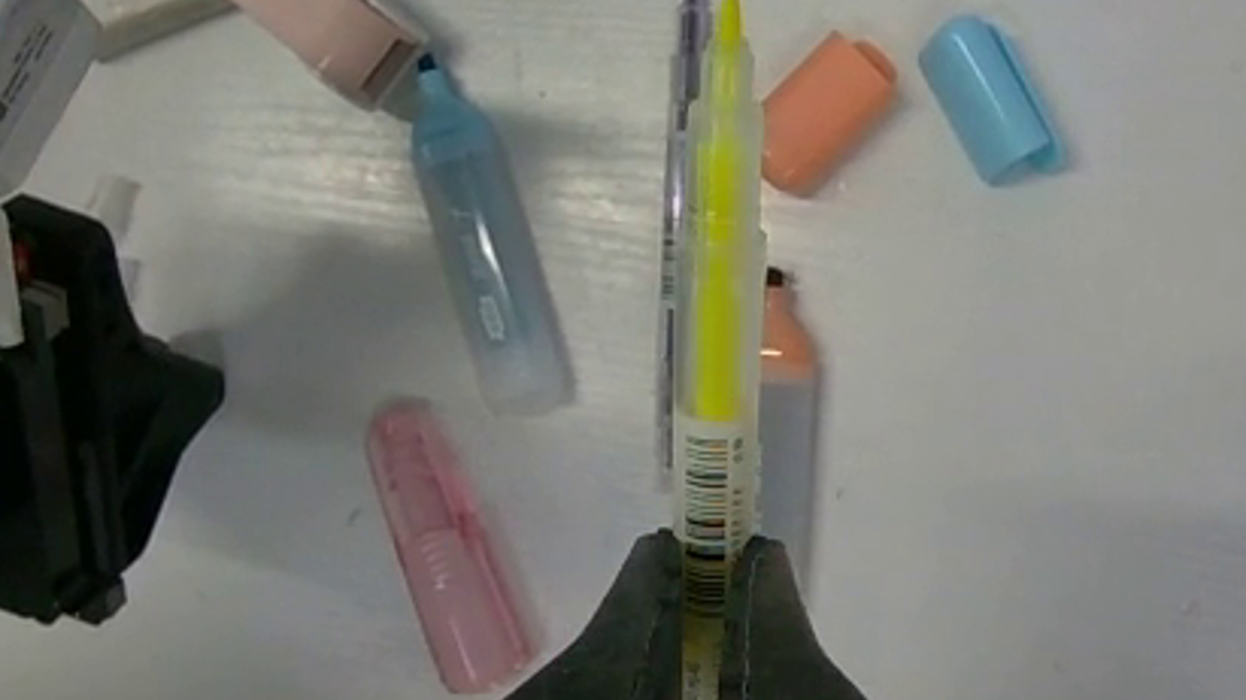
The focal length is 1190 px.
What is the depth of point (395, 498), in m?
0.343
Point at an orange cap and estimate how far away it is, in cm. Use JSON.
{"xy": [832, 101], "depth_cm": 30.7}
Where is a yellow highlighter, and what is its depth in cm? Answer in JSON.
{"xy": [723, 246], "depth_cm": 12.6}
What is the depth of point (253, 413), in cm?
35.7
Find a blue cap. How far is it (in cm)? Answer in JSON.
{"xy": [971, 65], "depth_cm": 29.9}
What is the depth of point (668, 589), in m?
0.124
